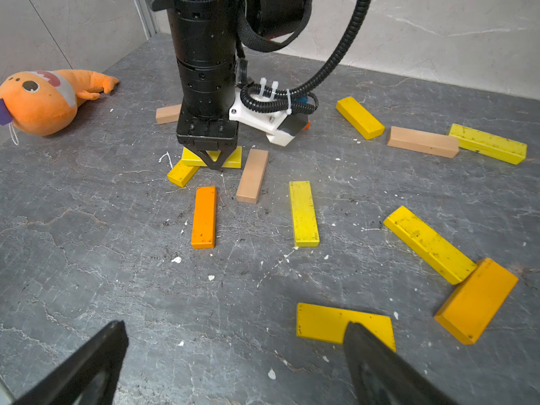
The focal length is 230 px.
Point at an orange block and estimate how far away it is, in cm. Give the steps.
Position in the image: (204, 230)
Edge pixels: (203, 248), (205, 187)
Apparent size = √((205 − 203)² + (248 − 187)²) = 61 px
True size ≈ 8.6 cm
Distance = focal length × true size / apparent size = 230 × 8.6 / 61 = 32.4 cm
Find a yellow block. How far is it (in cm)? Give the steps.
Position in the image: (420, 237)
Edge pixels: (420, 256), (438, 234)
Apparent size = √((438 − 420)² + (256 − 234)²) = 28 px
True size ≈ 3.3 cm
Distance = focal length × true size / apparent size = 230 × 3.3 / 28 = 27.1 cm
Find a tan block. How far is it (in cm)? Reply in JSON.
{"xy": [248, 189], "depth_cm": 32.8}
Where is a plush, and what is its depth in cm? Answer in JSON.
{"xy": [37, 99], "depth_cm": 39.8}
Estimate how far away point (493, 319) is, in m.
0.232
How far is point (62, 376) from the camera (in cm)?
6.5
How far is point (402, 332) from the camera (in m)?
0.233
